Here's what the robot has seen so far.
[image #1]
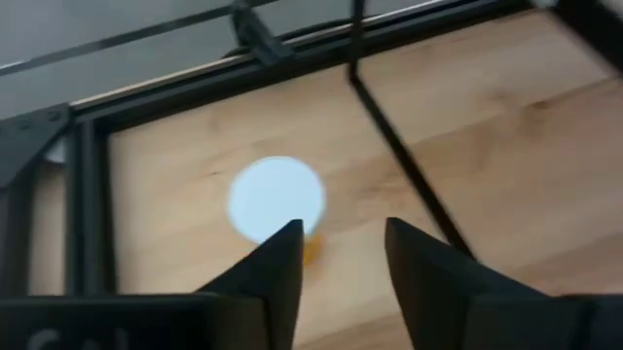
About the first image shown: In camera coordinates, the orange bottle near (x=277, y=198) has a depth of 15.2 centimeters.
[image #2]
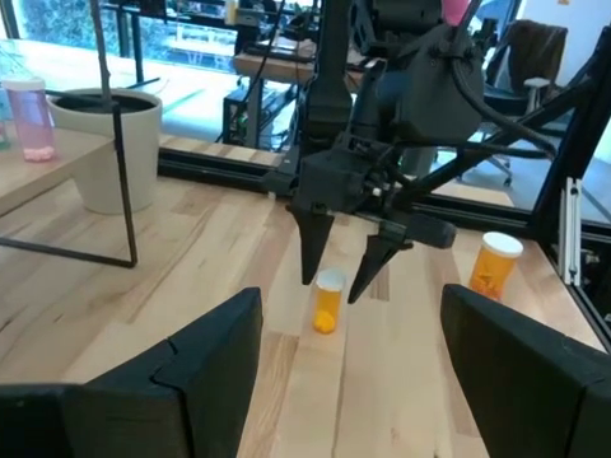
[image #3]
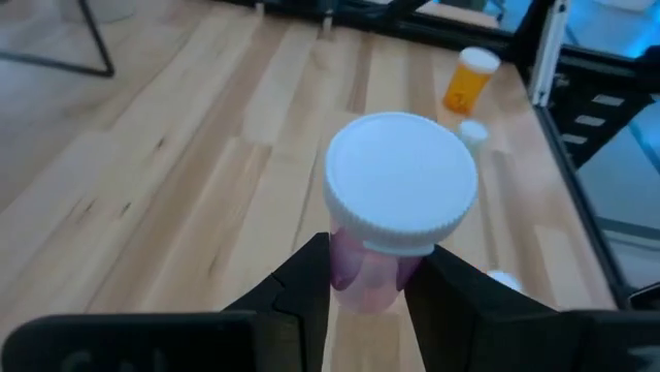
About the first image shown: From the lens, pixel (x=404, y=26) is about 27.5 centimeters away.
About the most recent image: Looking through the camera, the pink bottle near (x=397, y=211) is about 5.2 centimeters away.
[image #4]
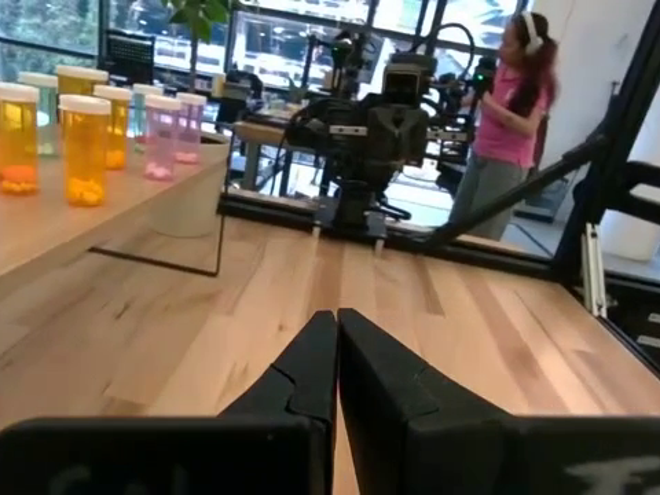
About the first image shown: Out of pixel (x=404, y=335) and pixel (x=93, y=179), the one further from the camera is pixel (x=93, y=179).
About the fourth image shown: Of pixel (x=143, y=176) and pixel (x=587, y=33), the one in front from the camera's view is pixel (x=143, y=176).
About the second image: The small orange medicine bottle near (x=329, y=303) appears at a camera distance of 38.6 centimeters.
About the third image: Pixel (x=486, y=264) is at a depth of 28.5 centimeters.
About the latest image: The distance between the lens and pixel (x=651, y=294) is 76.6 centimeters.
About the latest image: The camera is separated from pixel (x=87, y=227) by 22.9 centimeters.
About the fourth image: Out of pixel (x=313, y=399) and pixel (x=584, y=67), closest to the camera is pixel (x=313, y=399).
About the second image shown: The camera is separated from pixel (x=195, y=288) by 44.2 centimeters.
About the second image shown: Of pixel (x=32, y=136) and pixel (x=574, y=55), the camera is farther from pixel (x=574, y=55).
